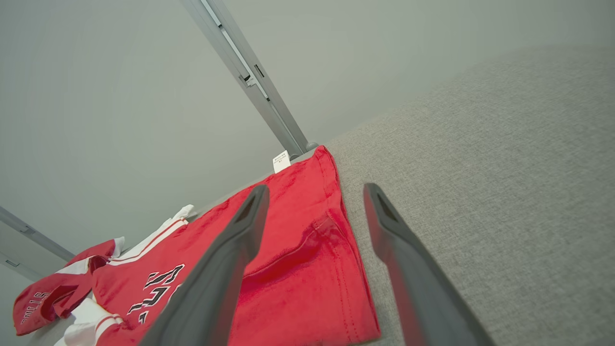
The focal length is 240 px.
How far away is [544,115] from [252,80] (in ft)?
1.639

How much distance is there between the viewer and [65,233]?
2.532ft

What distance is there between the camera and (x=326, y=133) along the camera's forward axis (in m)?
0.608

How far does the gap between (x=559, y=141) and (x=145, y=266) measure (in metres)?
0.499

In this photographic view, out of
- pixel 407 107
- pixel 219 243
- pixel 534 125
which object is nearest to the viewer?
pixel 219 243

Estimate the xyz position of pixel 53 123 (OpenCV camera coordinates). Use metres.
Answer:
(-0.646, -0.126, 0.572)

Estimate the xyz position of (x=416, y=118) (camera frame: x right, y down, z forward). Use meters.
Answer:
(0.141, -0.069, 0.300)

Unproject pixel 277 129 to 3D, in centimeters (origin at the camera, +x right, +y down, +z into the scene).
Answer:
(-7.4, -11.2, 60.5)

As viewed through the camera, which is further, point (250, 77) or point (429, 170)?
point (250, 77)

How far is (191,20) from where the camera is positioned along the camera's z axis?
0.474m

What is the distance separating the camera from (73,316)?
357 mm

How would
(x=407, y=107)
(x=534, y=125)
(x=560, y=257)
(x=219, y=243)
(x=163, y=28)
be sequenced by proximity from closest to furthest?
(x=219, y=243) < (x=560, y=257) < (x=534, y=125) < (x=407, y=107) < (x=163, y=28)

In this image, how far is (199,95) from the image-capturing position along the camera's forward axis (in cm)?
55.2

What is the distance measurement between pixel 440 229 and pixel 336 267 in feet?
0.273

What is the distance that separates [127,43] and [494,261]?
0.695 m

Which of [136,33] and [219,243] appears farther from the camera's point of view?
[136,33]

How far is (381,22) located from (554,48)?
0.296 metres

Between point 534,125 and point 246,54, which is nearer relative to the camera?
point 534,125

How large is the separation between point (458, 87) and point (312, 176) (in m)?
0.232

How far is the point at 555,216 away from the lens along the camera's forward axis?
0.466 feet

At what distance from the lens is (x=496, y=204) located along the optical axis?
0.166 m

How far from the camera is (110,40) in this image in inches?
19.12

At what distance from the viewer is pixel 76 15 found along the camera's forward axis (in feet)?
1.498
